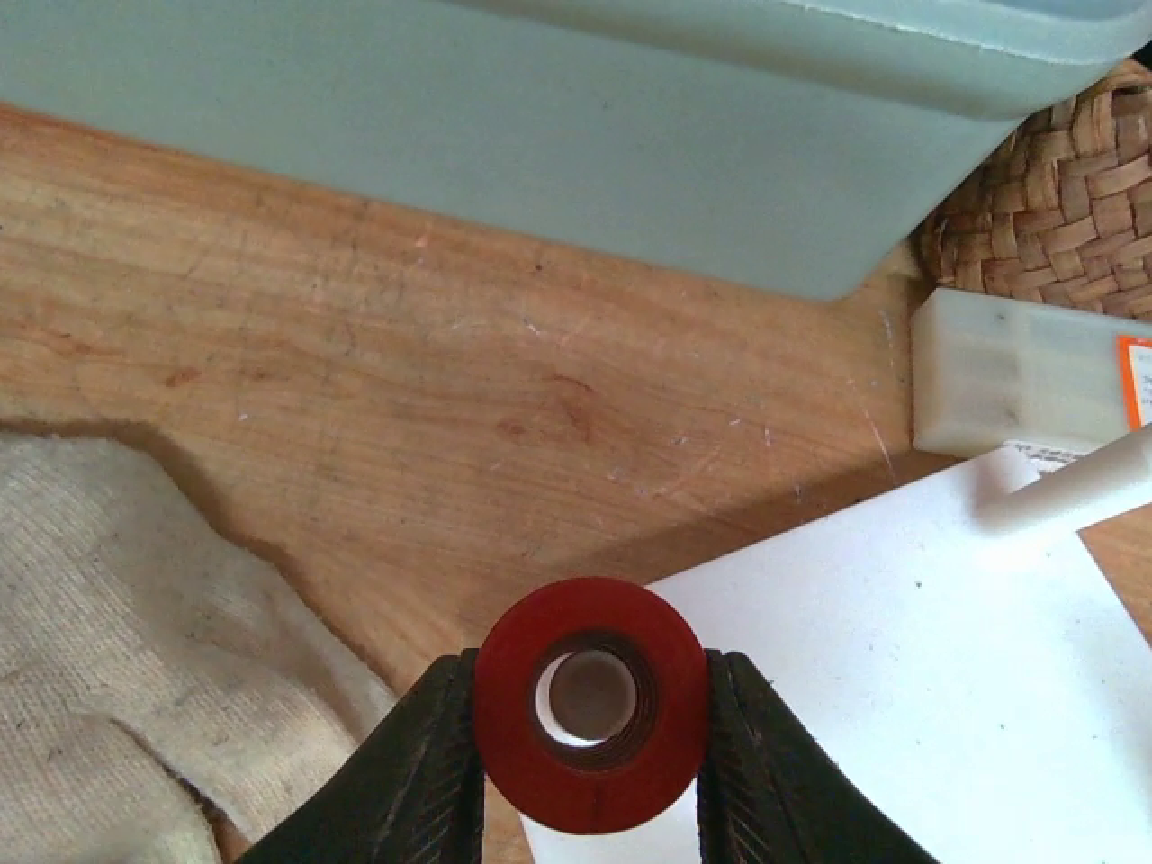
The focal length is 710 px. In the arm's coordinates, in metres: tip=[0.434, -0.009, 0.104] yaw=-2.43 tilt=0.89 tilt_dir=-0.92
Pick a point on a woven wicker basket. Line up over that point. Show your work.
Woven wicker basket: pixel (1050, 224)
Where the gripper would land: (593, 687)
Offset right in the image ≈ 0.124 m
Offset up in the image ≈ 0.121 m
Image right, in the arm's axes = (cos(yaw), sin(yaw)) = (cos(-2.43), sin(-2.43)) = (-0.757, -0.653)
Image up, in the arm's axes = (-sin(yaw), cos(yaw)) = (0.653, -0.757)
Move = offset right × image right + offset up × image up = 0.124 × (-0.757, -0.653) + 0.121 × (0.653, -0.757) = (-0.015, -0.173) m
Goal = tip + move = (0.434, -0.009) + (-0.015, -0.173) = (0.419, -0.182) m
Length of the move = √((-0.015)² + (-0.173)²) = 0.174 m
Lined up before the move (within 0.02 m)? 0.174 ≥ 0.02, so no
